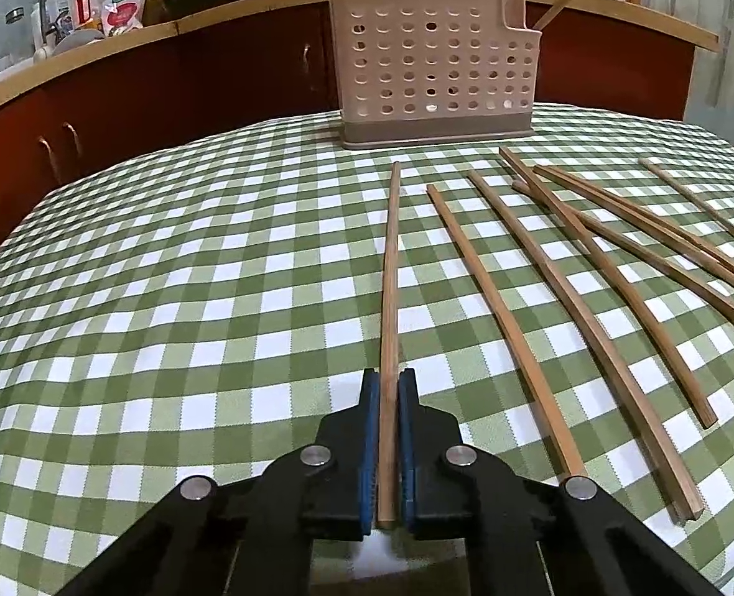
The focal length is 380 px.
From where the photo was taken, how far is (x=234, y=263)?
19.7cm

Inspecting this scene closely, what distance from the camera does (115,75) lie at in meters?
0.518

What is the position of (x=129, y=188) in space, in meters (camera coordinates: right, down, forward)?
(-0.233, -0.104, 0.312)

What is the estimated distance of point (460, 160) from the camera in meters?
0.276

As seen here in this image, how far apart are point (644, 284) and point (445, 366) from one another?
117 millimetres

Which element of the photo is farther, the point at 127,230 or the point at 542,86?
the point at 542,86

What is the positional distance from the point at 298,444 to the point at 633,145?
1.375 feet

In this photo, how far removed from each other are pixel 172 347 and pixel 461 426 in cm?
12.4

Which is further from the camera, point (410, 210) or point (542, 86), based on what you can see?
point (542, 86)

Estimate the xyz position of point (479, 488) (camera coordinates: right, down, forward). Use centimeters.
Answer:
(2.1, 3.7, 6.5)

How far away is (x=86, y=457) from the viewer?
11.2 cm

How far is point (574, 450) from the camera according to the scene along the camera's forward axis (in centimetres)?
10.3

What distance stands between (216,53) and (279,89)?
0.178 metres

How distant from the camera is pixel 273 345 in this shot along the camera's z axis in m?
0.151

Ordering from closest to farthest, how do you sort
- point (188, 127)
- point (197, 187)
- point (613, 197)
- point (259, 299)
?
point (259, 299), point (613, 197), point (197, 187), point (188, 127)

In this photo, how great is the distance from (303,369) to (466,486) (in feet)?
0.281

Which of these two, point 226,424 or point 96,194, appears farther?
point 96,194

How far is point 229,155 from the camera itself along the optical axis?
0.332m

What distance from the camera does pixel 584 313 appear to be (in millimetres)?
142

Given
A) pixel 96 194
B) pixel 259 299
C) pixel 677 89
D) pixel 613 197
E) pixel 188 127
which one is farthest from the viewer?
pixel 188 127

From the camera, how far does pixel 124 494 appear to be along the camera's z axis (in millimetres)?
102

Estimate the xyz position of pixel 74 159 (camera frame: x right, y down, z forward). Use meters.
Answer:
(-0.505, -0.230, 0.483)

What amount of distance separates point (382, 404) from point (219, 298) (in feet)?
0.324
